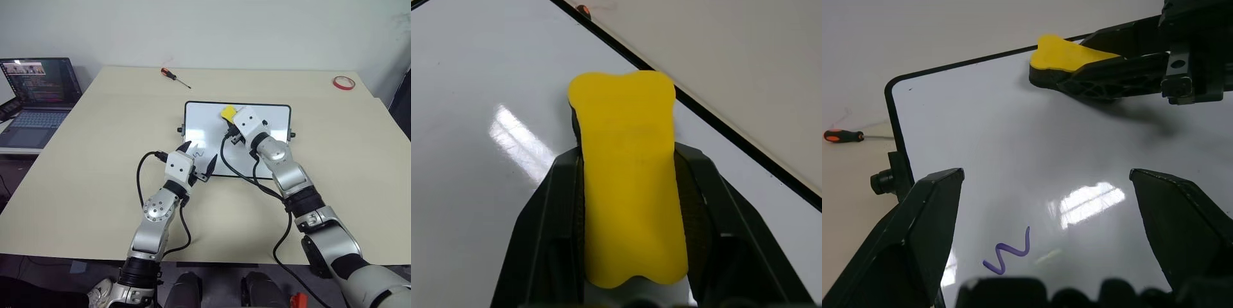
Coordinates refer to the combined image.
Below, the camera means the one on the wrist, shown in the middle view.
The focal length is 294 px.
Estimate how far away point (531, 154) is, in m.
0.124
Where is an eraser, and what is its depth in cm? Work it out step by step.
Pixel: (628, 175)
Endpoints: (620, 75), (635, 275)
Span in the image = sqrt((635 - 620)^2 + (275 - 75)^2) = 201 px
Real span ≈ 6.2 cm
Depth = focal length * real span / span in the image = 294 * 6.2 / 201 = 9.1 cm
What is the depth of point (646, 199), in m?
0.085
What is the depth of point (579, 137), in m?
0.105
